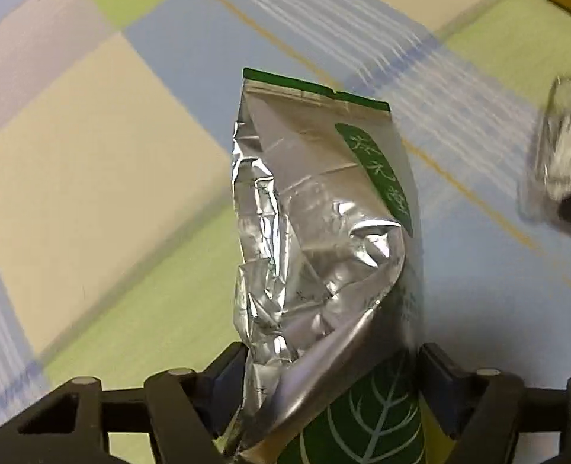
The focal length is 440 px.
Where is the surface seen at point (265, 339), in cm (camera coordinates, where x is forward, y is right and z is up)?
(11.8, -0.6, -2.9)

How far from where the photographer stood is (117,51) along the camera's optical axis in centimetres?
26.5

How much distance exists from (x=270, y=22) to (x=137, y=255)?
15.8 centimetres

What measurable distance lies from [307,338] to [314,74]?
0.524 feet

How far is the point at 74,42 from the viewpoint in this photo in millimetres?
281

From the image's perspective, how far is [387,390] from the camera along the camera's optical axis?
0.373 ft

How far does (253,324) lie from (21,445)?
2.80 inches

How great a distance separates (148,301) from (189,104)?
0.356ft

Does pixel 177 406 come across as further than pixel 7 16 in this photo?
No

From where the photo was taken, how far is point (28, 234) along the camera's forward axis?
216 mm

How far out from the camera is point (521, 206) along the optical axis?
178 millimetres

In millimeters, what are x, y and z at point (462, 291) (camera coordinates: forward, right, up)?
(168, 71, -24)

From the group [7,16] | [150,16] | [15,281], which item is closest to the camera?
[15,281]

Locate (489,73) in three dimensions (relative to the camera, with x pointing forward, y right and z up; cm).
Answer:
(21.2, 10.8, 8.8)

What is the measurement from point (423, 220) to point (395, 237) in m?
0.072

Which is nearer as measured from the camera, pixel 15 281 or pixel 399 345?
pixel 399 345

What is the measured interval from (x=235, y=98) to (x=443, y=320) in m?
0.152

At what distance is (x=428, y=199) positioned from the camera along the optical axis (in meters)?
0.187

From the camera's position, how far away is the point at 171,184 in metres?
0.212

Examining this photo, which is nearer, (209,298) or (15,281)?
(209,298)

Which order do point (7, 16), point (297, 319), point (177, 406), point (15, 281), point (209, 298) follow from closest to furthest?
point (177, 406) → point (297, 319) → point (209, 298) → point (15, 281) → point (7, 16)

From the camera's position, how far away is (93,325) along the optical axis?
18.8cm

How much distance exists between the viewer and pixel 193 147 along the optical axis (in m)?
0.219
